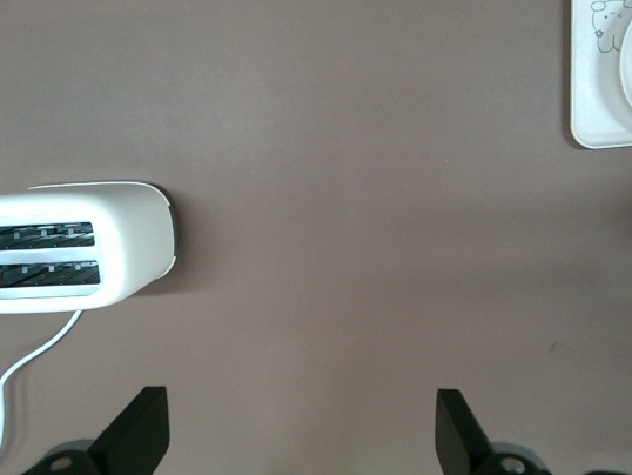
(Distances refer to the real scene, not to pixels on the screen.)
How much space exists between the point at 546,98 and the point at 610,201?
0.553ft

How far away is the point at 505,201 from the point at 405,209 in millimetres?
137

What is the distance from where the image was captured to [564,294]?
0.634m

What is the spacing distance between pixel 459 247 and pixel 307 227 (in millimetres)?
214

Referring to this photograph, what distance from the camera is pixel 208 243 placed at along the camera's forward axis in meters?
0.641

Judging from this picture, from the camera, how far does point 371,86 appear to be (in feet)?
1.958

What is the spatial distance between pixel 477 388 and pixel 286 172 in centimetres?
42.2

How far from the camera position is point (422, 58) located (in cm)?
58.8

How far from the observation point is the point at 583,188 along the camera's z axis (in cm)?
60.8

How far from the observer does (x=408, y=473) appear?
69.1cm

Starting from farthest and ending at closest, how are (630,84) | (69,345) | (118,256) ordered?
1. (69,345)
2. (630,84)
3. (118,256)

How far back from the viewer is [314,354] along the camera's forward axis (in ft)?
2.176

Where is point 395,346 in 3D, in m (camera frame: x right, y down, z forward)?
(0.115, 0.158, 0.656)

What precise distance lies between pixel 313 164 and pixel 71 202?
11.53 inches

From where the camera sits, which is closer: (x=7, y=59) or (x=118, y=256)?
(x=118, y=256)

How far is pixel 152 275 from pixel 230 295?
0.397 ft

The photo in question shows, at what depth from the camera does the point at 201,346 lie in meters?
0.668

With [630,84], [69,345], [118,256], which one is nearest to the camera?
[118,256]

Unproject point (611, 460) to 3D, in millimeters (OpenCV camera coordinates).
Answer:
(455, 343, 676)

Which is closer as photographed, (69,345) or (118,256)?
(118,256)

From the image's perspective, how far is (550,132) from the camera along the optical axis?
59.7cm

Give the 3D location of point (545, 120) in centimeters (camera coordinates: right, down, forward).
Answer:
(30.6, -15.6, 59.5)

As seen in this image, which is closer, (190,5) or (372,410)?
(190,5)
